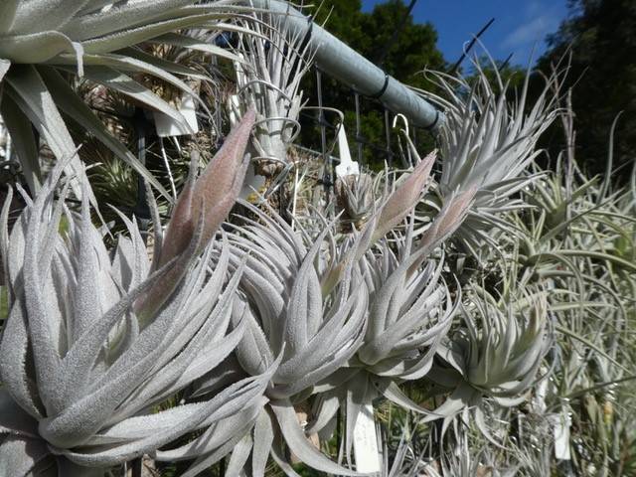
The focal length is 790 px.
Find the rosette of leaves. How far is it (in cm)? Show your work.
Position in the image: (396, 322)
Opposite edges: (346, 449), (461, 195)
Size in pixels = sqrt((461 - 346)^2 + (449 - 195)^2) = 279 px
Real size: about 21.0 cm
Distance from the camera = focal length * real size / size in pixels = 790 * 21.0 / 279 = 59.5 cm
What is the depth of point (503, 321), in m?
0.728
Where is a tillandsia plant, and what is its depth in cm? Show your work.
Position in the image: (328, 326)
Opposite edges: (188, 475), (432, 156)
Size in pixels = sqrt((432 - 188)^2 + (475 - 156)^2) = 402 px
Real size: about 27.8 cm
Distance from the camera = focal length * real size / size in pixels = 790 * 27.8 / 402 = 54.6 cm
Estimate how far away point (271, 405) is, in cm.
52.4
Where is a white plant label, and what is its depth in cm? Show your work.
Position in the image: (366, 441)
Opposite edges: (365, 404), (367, 471)
Size in pixels = sqrt((367 - 365)^2 + (471 - 404)^2) = 67 px
Real size: about 5.1 cm
Distance from the camera = focal length * real size / size in pixels = 790 * 5.1 / 67 = 60.1 cm
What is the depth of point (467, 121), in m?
0.882
